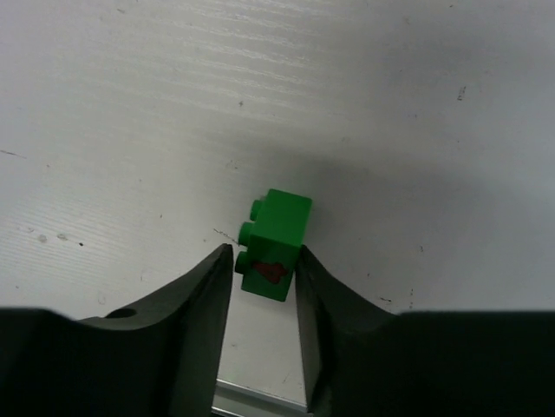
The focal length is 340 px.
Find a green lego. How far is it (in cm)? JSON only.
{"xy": [276, 243], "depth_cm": 12.4}
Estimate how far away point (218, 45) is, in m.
0.116
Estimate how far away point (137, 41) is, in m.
0.121
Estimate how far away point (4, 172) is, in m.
0.172
